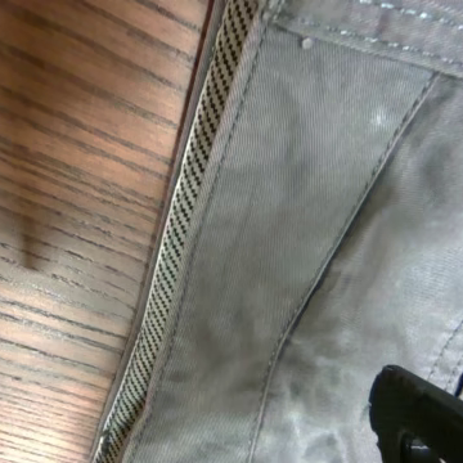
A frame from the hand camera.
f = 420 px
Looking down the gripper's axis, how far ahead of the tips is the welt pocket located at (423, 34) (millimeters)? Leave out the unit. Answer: 41
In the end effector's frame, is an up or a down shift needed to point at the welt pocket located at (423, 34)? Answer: up
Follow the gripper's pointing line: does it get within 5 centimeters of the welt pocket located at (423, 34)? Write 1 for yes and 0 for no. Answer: 0
